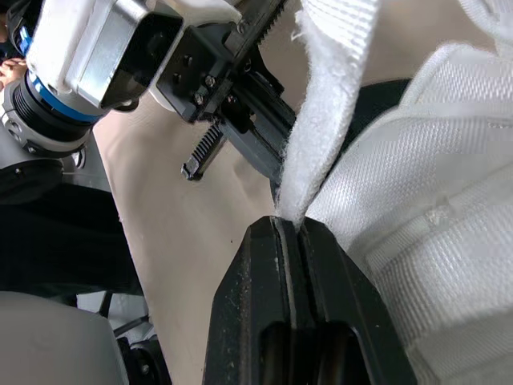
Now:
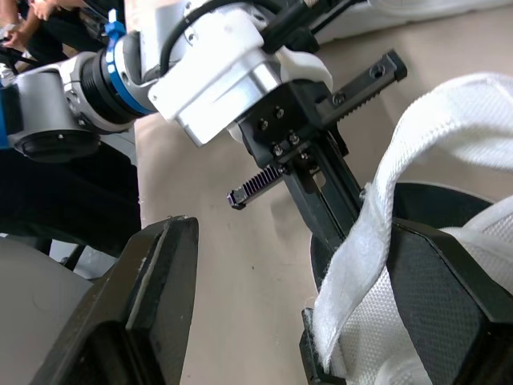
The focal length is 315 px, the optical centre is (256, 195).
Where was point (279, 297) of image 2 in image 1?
hidden
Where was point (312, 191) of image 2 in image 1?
[246, 130]
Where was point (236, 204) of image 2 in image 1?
[191, 175]
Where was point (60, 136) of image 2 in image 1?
[17, 171]
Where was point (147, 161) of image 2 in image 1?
[120, 178]
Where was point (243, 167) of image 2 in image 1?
hidden
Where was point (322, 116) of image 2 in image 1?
[234, 51]
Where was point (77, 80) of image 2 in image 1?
[11, 109]
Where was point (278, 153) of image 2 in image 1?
[200, 101]
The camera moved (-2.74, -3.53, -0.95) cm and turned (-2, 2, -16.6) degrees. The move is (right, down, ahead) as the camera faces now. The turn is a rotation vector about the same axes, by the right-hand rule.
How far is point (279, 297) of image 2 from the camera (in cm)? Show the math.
Same point in image 1: hidden, so can't triangulate
Depth by eye ≈ 20.0 cm
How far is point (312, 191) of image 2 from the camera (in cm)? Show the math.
Same point in image 1: (246, 130)
Lens distortion: small
With the camera's turn undone = (246, 130) rotated by (2, -2, 16.6) degrees = (256, 117)
Parallax in y = 117 - 191 = -74 px
Pixels from centre = 117 - 195 = -78 px
Depth = (focal length · move down - pixels from centre · move ahead) / parallax = (315 · (-3.53) - (-78) · (-0.95)) / (-74) = (-1111.95 - 74.1) / (-74) = -1186.05 / (-74) = 16.0 cm
